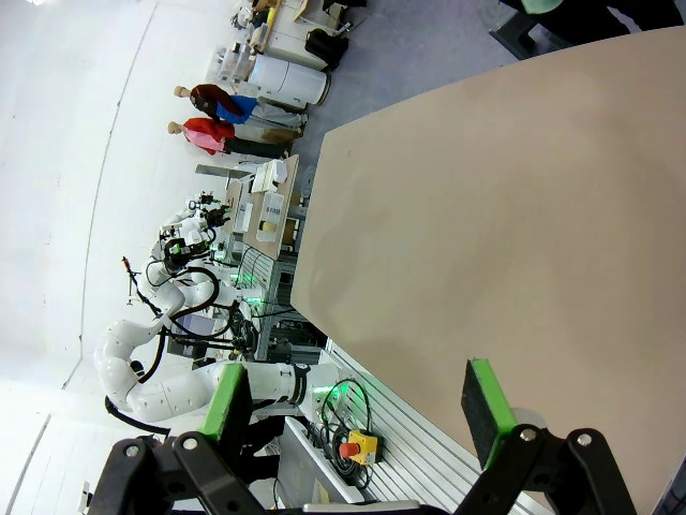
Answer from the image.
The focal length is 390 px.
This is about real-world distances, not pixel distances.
Euclidean the spot at <47, 342>–the spot at <600, 216> = 6.34 meters
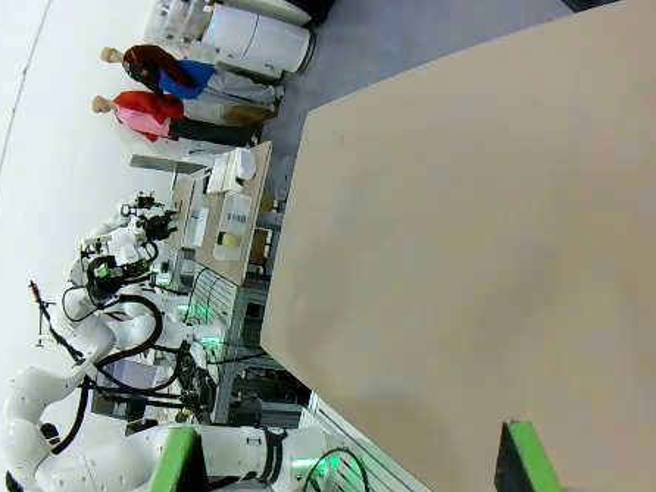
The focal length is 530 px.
Euclidean the spot at <383, 438>–the spot at <181, 53> = 5.47 meters
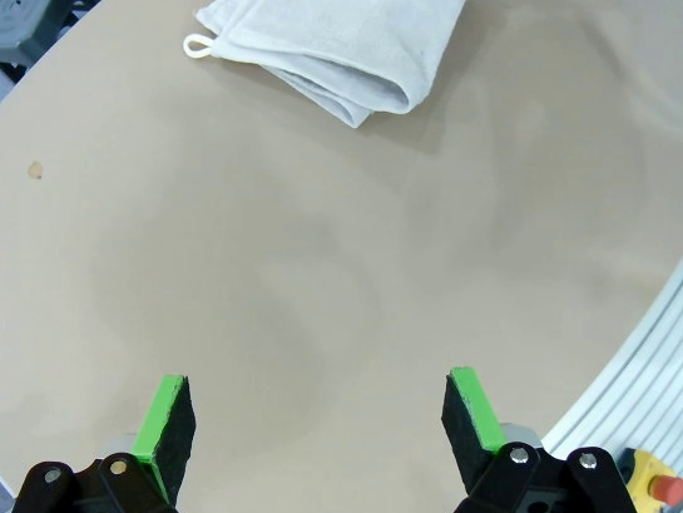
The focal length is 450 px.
Euclidean the spot at <377, 351>–the spot at <469, 52> = 0.28 meters
